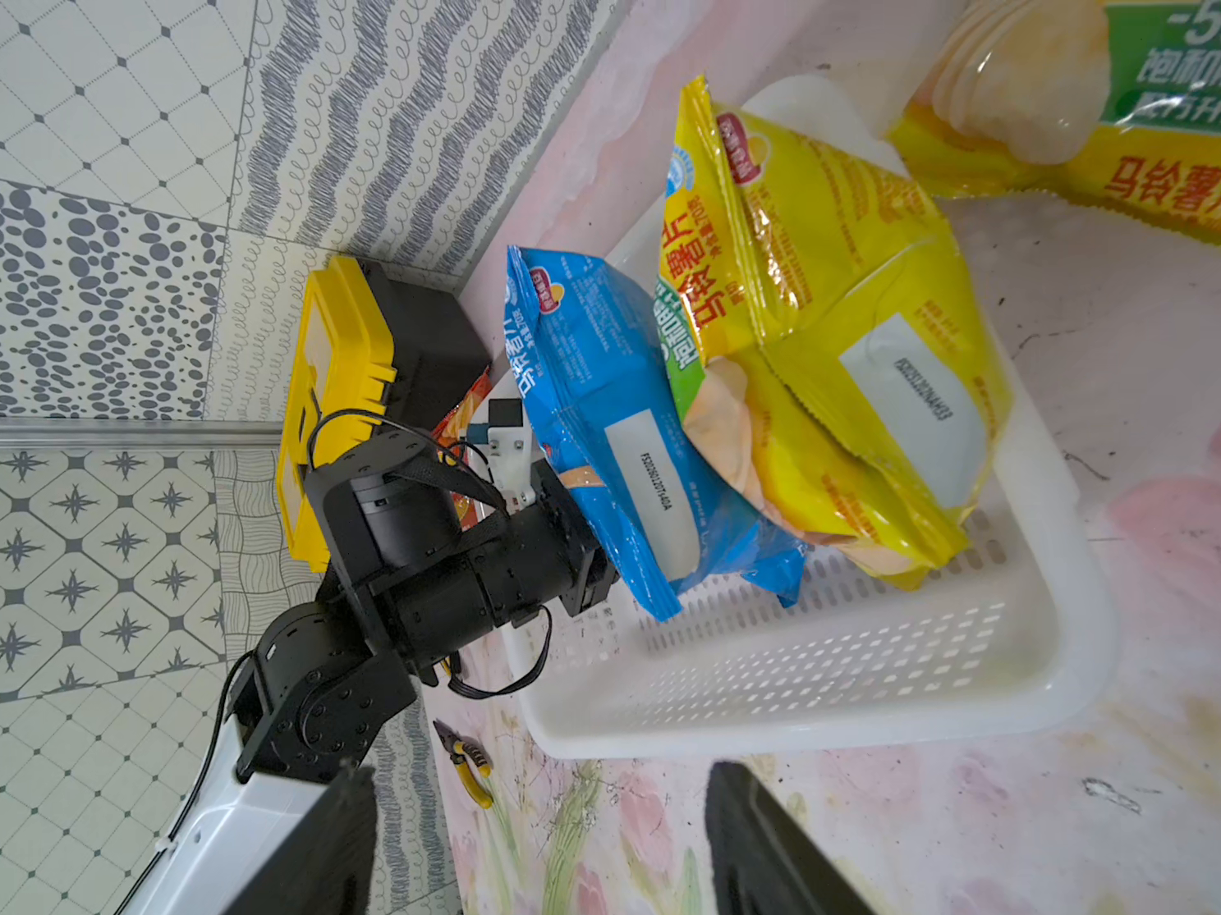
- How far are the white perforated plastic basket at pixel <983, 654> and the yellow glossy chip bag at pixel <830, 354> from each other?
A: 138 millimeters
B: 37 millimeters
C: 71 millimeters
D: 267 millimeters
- A
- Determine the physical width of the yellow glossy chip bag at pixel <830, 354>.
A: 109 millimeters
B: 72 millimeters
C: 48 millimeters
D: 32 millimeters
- A
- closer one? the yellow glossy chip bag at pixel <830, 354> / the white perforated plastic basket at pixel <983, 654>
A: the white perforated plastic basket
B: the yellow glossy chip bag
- B
